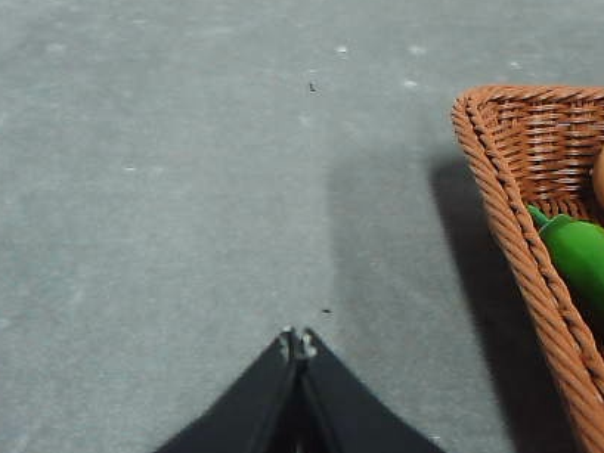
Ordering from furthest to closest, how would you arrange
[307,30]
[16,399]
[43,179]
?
[307,30]
[43,179]
[16,399]

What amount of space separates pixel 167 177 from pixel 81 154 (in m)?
0.060

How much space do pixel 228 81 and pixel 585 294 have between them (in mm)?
314

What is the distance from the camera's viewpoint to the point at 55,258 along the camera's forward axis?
327mm

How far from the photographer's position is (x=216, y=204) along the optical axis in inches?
14.55

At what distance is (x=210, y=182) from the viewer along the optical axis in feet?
1.272

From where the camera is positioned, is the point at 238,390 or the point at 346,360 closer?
the point at 238,390

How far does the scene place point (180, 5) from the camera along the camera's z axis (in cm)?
64.1

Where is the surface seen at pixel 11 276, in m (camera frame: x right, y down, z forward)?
(-0.136, 0.023, 0.315)

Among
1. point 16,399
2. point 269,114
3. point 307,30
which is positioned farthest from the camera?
point 307,30

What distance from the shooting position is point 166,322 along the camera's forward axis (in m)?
0.296

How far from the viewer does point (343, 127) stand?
17.68 inches

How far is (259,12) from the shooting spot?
0.633 metres

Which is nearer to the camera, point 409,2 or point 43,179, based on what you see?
point 43,179

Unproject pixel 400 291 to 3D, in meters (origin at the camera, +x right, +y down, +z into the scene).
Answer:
(0.047, 0.031, 0.318)

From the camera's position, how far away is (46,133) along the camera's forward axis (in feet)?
1.399

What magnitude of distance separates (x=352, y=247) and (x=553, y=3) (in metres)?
0.478

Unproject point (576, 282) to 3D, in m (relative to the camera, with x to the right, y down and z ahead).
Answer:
(0.114, 0.023, 0.280)

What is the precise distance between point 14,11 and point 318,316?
472 mm

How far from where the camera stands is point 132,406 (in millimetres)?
259

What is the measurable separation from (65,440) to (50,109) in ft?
0.893

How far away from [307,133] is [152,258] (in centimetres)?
15.6

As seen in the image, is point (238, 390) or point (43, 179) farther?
point (43, 179)
